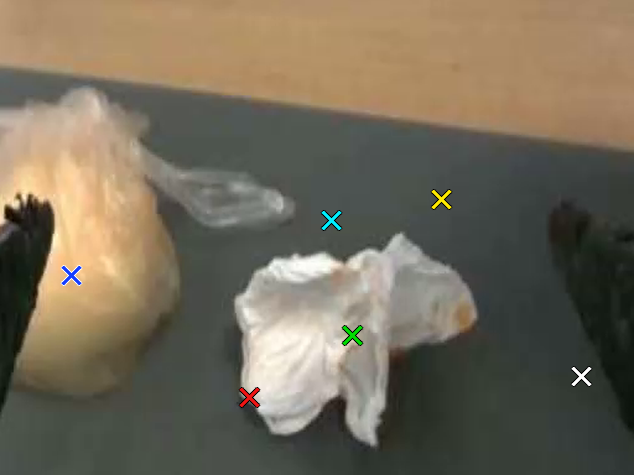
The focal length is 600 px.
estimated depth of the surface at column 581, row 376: 22.1 centimeters.
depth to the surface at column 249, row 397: 19.8 centimeters.
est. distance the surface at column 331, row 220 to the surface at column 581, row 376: 10.7 centimeters.
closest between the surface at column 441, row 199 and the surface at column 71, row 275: The surface at column 71, row 275.
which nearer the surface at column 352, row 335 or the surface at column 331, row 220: The surface at column 352, row 335.
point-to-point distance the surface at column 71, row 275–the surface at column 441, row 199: 16.1 centimeters.
